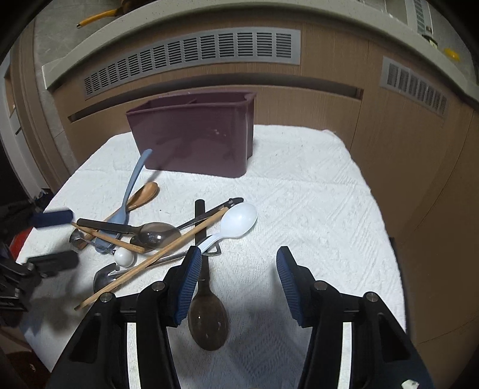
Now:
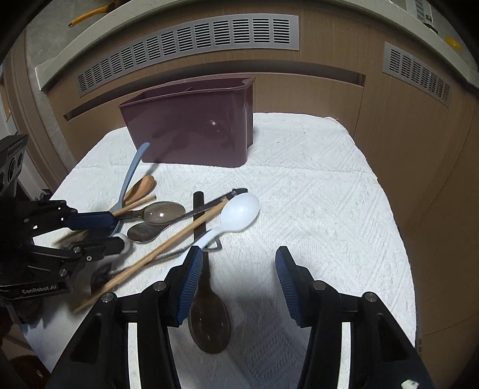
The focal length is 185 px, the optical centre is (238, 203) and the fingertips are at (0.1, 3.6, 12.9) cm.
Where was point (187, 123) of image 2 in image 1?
[191, 133]
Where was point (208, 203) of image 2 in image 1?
[209, 211]
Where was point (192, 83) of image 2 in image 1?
[197, 95]
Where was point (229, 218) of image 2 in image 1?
[228, 225]
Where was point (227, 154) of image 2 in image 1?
[227, 164]
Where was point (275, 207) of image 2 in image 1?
[271, 216]
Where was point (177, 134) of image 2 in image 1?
[180, 143]
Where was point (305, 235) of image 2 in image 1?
[298, 242]
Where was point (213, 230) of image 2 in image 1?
[213, 236]
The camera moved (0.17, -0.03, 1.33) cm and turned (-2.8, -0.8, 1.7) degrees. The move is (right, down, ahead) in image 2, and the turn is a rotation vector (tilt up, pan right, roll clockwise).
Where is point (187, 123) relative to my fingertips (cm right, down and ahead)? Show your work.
Same point in image 1: (191, 133)
Lens distortion: small
Without the rotation = (191, 133) rotated by (2.8, 0.8, -1.7) degrees = (191, 124)
Parallax in x = 191 - 187 = 4 px, too small to triangulate
Estimated depth ≈ 20.0 cm
Right of the camera ≈ -6.1 cm
Down from the camera ≈ -9.6 cm
From the fingertips = (right, down, depth) - fingertips = (-6.1, -9.6, 20.0) - (0.1, 3.6, 12.9) = (-6.2, -13.2, 7.1) cm
Between the fingers? no
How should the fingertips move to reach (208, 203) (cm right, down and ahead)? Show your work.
Same point in image 1: (209, 211)
Lens distortion: small
Without the rotation = (209, 211) rotated by (2.8, 0.8, -1.7) degrees = (212, 203)
Parallax in x = 212 - 208 = 4 px, too small to triangulate
Estimated depth ≈ 19.5 cm
Right of the camera = (x - centre x) · depth / focal length = (208 - 238) · 19.5 / 185 = -3.2 cm
Down from the camera = (y - centre y) · depth / focal length = (203 - 203) · 19.5 / 185 = 0.0 cm
From the fingertips = (right, down, depth) - fingertips = (-3.2, 0.0, 19.5) - (0.1, 3.6, 12.9) = (-3.3, -3.6, 6.6) cm
Between the fingers? no
